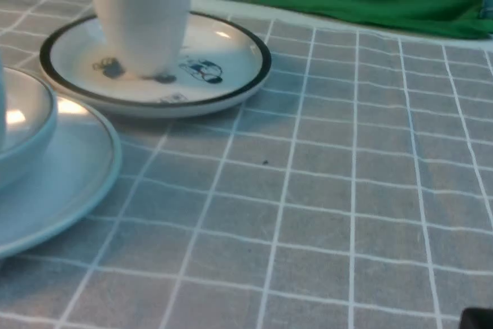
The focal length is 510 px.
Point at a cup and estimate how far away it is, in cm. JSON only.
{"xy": [142, 23], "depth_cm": 39.2}
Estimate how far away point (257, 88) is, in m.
0.420
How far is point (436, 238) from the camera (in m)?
0.335
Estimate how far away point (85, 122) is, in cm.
35.4
